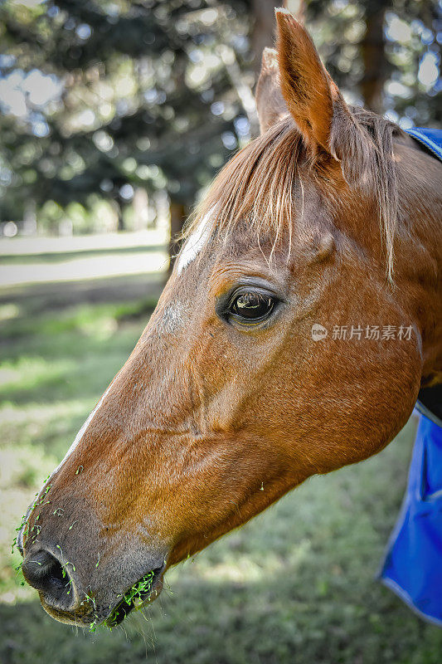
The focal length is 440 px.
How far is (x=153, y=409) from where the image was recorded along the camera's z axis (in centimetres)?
138

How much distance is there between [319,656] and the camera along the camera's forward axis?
8.85 feet

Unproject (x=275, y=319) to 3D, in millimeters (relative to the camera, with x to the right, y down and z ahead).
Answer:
(167, -39, 1332)

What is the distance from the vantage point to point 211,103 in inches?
291

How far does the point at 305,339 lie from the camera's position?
1347 millimetres

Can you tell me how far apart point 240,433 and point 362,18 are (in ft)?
22.1

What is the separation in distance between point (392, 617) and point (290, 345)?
266cm

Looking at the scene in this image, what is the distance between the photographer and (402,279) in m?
1.41

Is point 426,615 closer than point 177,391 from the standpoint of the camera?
No

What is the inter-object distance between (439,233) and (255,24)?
491cm

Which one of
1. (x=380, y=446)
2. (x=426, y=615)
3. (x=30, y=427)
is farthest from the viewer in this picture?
(x=30, y=427)

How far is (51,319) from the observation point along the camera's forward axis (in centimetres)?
1188

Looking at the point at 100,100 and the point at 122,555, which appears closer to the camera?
the point at 122,555

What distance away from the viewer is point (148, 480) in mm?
1363

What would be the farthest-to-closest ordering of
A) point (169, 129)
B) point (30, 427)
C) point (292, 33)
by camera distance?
point (169, 129) > point (30, 427) > point (292, 33)

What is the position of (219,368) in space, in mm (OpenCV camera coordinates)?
(-5, 111, 1342)

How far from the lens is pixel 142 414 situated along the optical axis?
1.38 m

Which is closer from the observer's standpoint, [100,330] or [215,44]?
[215,44]

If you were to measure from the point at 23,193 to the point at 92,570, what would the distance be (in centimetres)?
652

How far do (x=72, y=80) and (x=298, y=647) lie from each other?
9.58m

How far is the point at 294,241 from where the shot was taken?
1350 mm

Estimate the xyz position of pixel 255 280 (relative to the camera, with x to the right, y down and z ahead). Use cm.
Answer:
(10, -15, 131)

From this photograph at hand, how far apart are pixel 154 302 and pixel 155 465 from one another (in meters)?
10.4
